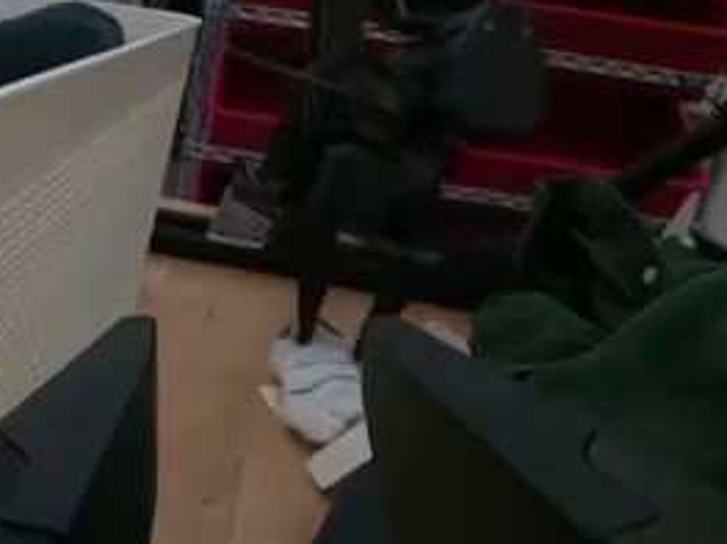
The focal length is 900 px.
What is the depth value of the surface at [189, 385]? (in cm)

53.3

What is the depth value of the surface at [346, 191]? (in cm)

56.3

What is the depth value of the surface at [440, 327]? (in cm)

71.3

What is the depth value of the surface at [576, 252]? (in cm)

68.0

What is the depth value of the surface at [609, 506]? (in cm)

6.9

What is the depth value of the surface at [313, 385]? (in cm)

56.7

